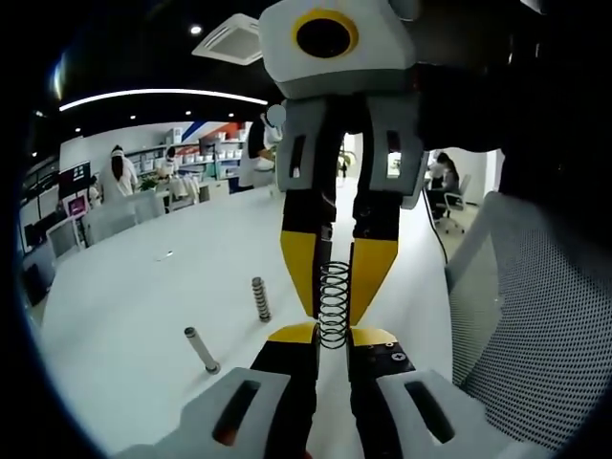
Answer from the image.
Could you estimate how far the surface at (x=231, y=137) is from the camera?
approximately 13.8 feet

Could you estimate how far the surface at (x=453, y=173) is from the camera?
approximately 7.8 feet

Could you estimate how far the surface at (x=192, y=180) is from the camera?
approximately 7.2 feet

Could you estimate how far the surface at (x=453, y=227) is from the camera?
approximately 8.1 feet

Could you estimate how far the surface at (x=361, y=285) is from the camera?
approximately 0.3 feet

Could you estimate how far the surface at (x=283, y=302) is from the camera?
approximately 0.9 feet

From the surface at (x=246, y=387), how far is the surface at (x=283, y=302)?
approximately 0.7 feet

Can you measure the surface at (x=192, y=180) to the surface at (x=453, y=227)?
approximately 12.0 feet

